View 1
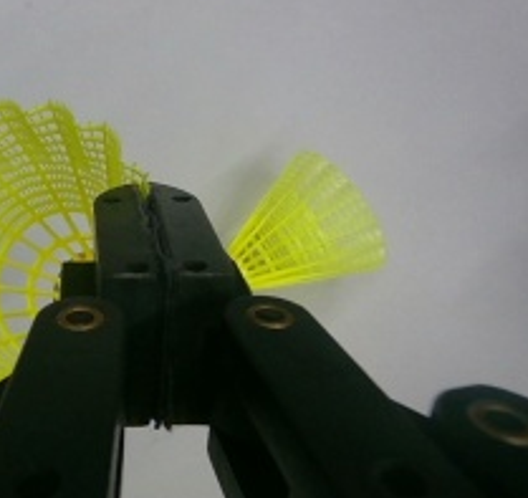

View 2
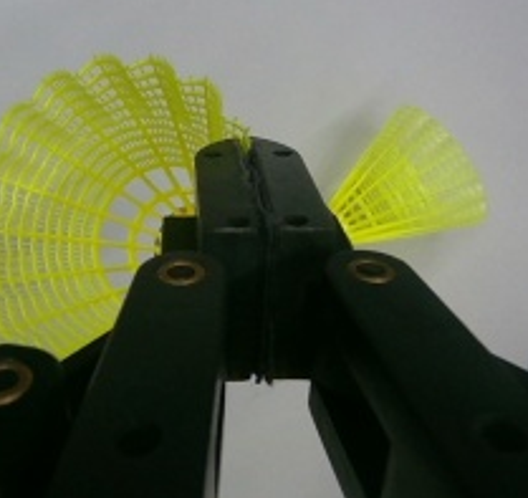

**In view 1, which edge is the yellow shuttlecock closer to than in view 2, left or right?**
left

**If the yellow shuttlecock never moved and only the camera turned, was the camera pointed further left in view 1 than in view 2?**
no

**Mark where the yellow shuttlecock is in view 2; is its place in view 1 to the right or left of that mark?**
left

